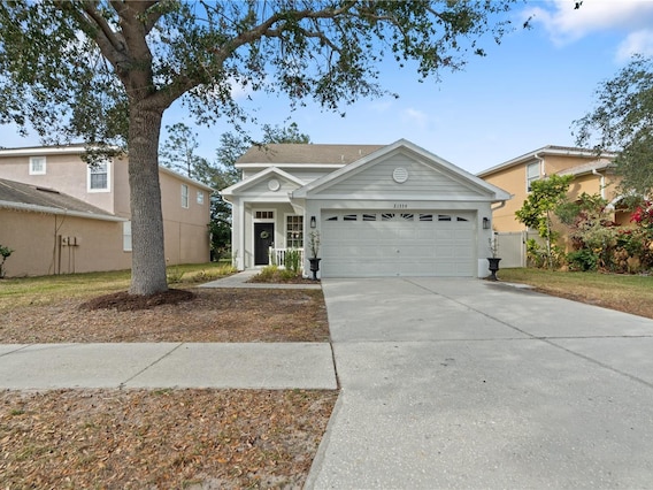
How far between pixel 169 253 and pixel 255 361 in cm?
1836

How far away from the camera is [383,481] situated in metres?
1.89

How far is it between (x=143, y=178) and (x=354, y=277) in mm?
6741

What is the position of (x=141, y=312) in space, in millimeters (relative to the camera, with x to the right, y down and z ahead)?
(-3173, 1157, 6030)

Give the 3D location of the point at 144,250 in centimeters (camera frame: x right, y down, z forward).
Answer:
(-350, 10, 673)

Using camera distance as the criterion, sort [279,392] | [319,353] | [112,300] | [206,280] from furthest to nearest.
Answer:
[206,280] → [112,300] → [319,353] → [279,392]

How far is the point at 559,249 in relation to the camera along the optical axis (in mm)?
15282

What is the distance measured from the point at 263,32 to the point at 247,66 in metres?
0.85

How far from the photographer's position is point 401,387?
307 centimetres

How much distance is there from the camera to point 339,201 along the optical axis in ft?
36.4

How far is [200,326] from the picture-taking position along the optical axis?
208 inches

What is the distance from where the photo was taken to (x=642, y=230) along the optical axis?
13192 millimetres

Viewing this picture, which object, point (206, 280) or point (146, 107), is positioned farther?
point (206, 280)

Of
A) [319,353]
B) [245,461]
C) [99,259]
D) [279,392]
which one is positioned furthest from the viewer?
[99,259]

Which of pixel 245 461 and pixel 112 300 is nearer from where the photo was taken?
pixel 245 461

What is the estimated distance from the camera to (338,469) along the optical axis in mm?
1987

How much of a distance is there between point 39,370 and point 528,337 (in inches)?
222

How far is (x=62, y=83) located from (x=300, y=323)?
286 inches

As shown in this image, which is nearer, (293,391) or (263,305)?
(293,391)

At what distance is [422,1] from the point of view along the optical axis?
6480 millimetres

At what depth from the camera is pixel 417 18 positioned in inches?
266

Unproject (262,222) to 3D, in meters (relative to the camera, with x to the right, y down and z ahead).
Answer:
(-2.83, -0.99, 15.52)

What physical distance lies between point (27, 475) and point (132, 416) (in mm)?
665
